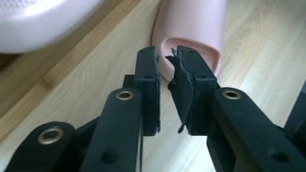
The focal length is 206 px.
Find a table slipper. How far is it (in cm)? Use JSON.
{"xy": [193, 16], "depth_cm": 27.7}
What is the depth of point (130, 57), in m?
0.322
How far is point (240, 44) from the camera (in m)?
0.346
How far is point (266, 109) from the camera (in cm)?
30.8
